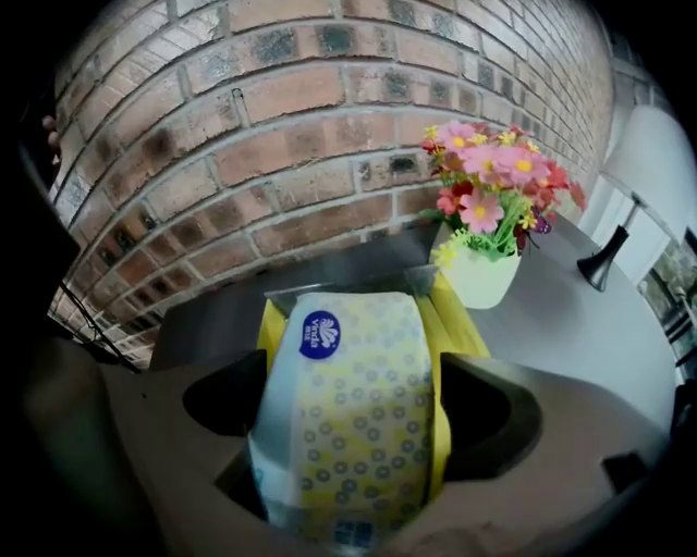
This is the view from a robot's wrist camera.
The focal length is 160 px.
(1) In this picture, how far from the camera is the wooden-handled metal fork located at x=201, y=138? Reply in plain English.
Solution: I don't see any wooden-handled metal fork in this image.
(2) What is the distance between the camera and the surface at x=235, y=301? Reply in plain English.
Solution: It's roughly 23.5 centimetres from the lens.
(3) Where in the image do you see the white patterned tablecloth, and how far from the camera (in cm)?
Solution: There isn't a white patterned tablecloth in this view.
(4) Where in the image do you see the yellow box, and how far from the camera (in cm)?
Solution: x=453, y=322, 14.9 centimetres
